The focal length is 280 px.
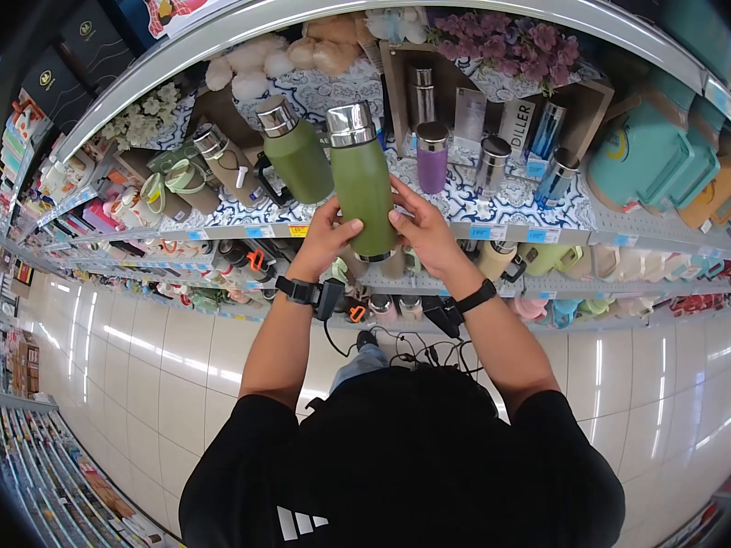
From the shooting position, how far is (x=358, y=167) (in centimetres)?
34.7

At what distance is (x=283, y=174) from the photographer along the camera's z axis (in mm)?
500

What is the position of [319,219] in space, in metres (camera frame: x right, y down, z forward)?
(-0.072, -0.085, 0.428)

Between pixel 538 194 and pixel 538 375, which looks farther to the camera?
pixel 538 194

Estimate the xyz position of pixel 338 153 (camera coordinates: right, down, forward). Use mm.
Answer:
(-36, -158, 343)

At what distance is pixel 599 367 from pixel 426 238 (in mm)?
4015

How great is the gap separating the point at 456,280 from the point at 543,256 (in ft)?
2.247

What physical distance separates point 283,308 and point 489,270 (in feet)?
2.272

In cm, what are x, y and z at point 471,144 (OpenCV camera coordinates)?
(23.5, -28.9, 54.7)

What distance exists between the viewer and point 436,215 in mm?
395

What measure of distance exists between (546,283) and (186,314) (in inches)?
83.95

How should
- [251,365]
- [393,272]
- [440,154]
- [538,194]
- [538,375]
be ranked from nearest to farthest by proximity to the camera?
[538,375]
[251,365]
[440,154]
[538,194]
[393,272]

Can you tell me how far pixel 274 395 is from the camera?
391 mm

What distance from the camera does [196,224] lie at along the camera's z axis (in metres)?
0.658

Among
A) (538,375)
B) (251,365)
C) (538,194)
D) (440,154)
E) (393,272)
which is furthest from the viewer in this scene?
(393,272)

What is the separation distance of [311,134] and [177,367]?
6.517ft

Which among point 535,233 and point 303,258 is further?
point 535,233

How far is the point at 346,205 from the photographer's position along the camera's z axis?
14.94 inches

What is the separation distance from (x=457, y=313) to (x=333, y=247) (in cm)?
20.5

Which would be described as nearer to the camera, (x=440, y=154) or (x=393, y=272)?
(x=440, y=154)

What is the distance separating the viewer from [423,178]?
1.709ft

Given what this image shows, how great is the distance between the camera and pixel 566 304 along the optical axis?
0.990 m

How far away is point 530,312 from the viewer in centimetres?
105.0
